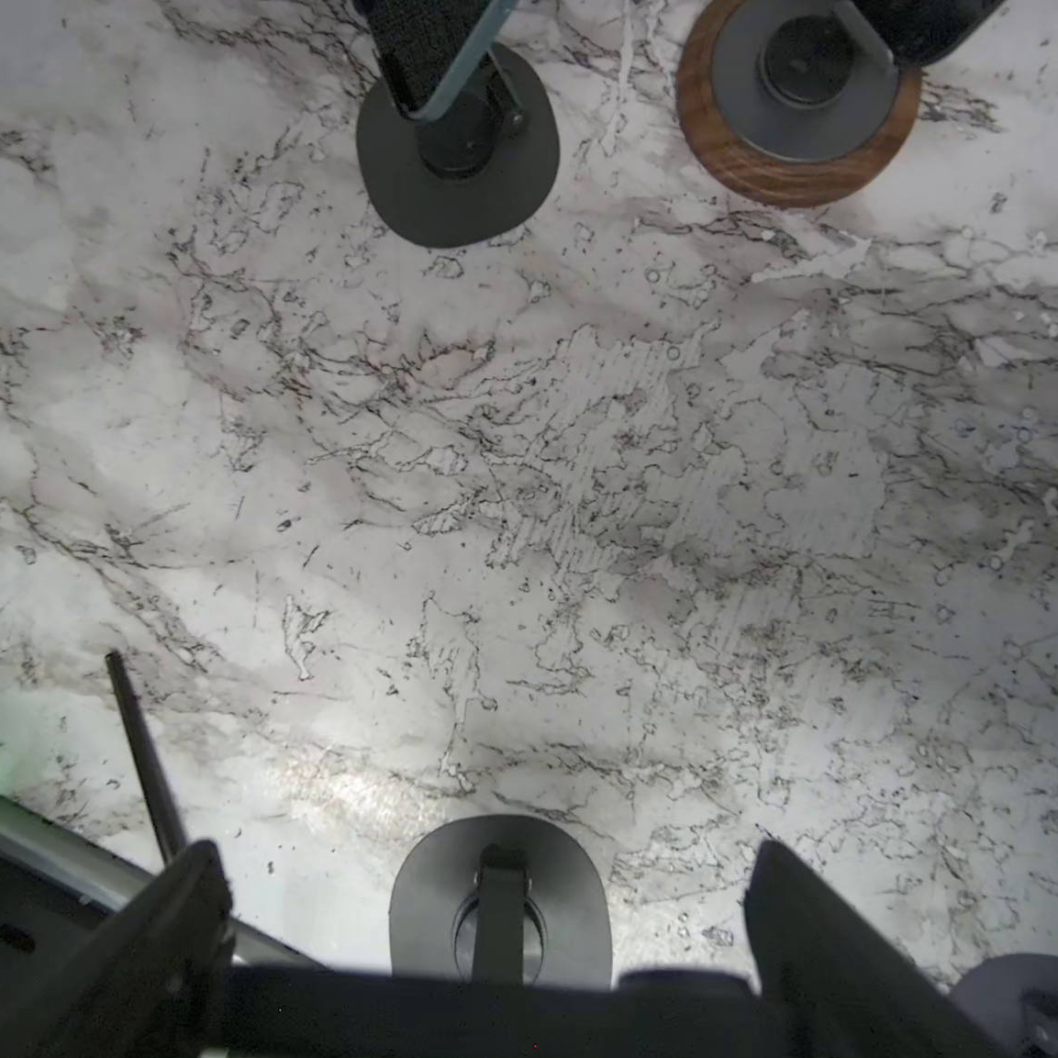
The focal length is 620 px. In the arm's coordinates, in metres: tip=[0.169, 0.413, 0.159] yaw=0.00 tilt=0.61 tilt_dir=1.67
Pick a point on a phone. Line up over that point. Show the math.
Phone: pixel (435, 36)
Where the gripper would land: (498, 885)
Gap right in the picture ≈ -0.025 m
Gap up in the picture ≈ 0.204 m
Picture right, in the arm's axes = (cos(yaw), sin(yaw)) = (cos(0.00), sin(0.00)) = (1.000, 0.000)
Picture up, in the arm's axes = (-sin(yaw), cos(yaw)) = (0.000, 1.000)
Move = gap right * picture right + gap up * picture up = -0.025 * (1.000, 0.000) + 0.204 * (0.000, 1.000) = (-0.025, 0.204) m
Goal = tip + move = (0.169, 0.413) + (-0.025, 0.204) = (0.144, 0.617) m
Length of the move = sqrt((-0.025)^2 + 0.204^2) = 0.206 m
Already lined up (within 0.02 m)? 0.206 >= 0.02, so no
